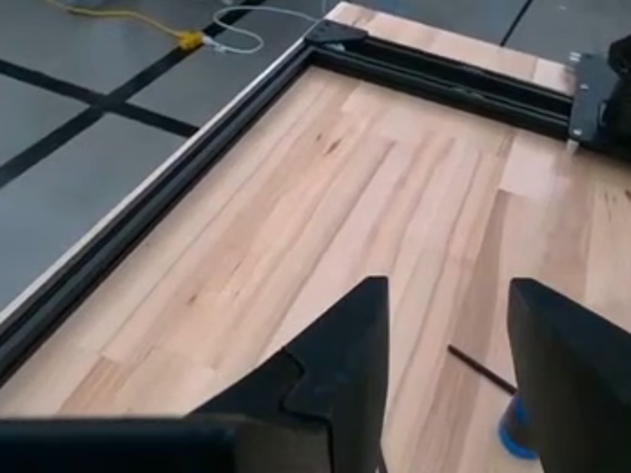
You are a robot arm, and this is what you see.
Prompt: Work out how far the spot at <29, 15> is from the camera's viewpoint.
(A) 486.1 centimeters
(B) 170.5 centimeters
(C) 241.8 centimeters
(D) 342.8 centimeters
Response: C

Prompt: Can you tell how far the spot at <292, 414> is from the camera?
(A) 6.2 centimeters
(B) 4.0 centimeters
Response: A

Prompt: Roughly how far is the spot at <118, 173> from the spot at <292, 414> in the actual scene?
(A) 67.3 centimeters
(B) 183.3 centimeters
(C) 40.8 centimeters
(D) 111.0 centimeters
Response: B

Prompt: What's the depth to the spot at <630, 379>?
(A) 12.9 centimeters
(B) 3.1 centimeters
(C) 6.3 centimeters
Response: C

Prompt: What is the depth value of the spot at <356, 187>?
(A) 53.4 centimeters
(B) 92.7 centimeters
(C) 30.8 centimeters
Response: A

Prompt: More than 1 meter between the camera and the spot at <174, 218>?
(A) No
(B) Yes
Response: A

